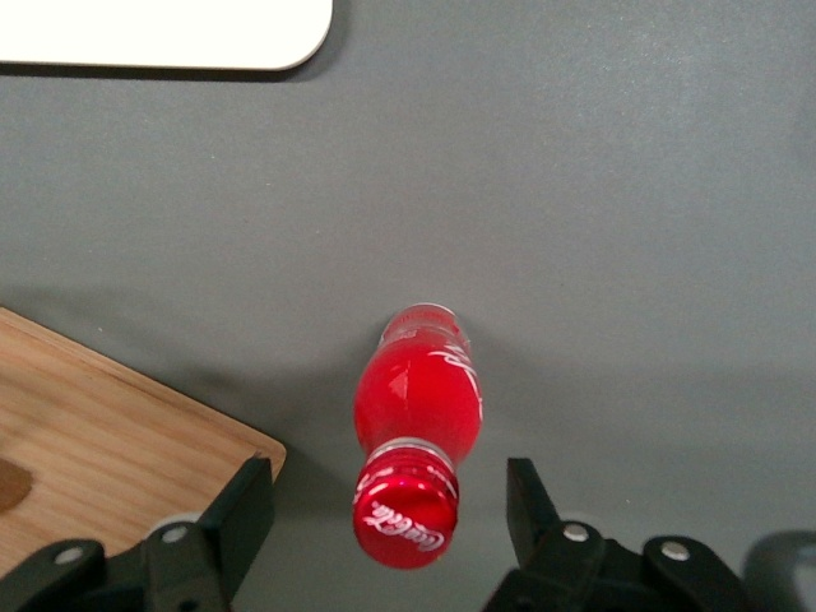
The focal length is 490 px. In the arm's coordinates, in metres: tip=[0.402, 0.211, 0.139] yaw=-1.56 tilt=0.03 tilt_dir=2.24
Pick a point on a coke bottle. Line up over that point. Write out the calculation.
Coke bottle: pixel (417, 413)
Spot straight below the gripper: (383, 475)
Offset right in the picture ≈ 0.011 m
Offset up in the picture ≈ 0.015 m
Picture right, in the arm's axes = (cos(yaw), sin(yaw)) = (cos(-1.56), sin(-1.56)) = (0.011, -1.000)
Picture up, in the arm's axes = (-sin(yaw), cos(yaw)) = (1.000, 0.011)
Move = offset right × picture right + offset up × picture up = 0.011 × (0.011, -1.000) + 0.015 × (1.000, 0.011) = (0.015, -0.011) m
Target = tip + move = (0.402, 0.211) + (0.015, -0.011) = (0.417, 0.200) m
Length of the move = √(0.015² + (-0.011)²) = 0.019 m
Lined up before moving (within 0.02 m)? 0.019 < 0.02, so yes
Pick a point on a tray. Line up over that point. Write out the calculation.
Tray: pixel (274, 31)
Spot straight below the gripper: (383, 475)
Offset right in the picture ≈ -0.068 m
Offset up in the picture ≈ 0.192 m
Picture right, in the arm's axes = (cos(yaw), sin(yaw)) = (cos(-1.56), sin(-1.56)) = (0.011, -1.000)
Picture up, in the arm's axes = (-sin(yaw), cos(yaw)) = (1.000, 0.011)
Move = offset right × picture right + offset up × picture up = -0.068 × (0.011, -1.000) + 0.192 × (1.000, 0.011) = (0.191, 0.070) m
Target = tip + move = (0.402, 0.211) + (0.191, 0.070) = (0.593, 0.281) m
Length of the move = √(0.191² + 0.070²) = 0.203 m
Lined up before moving (within 0.02 m)? 0.203 ≥ 0.02, so no
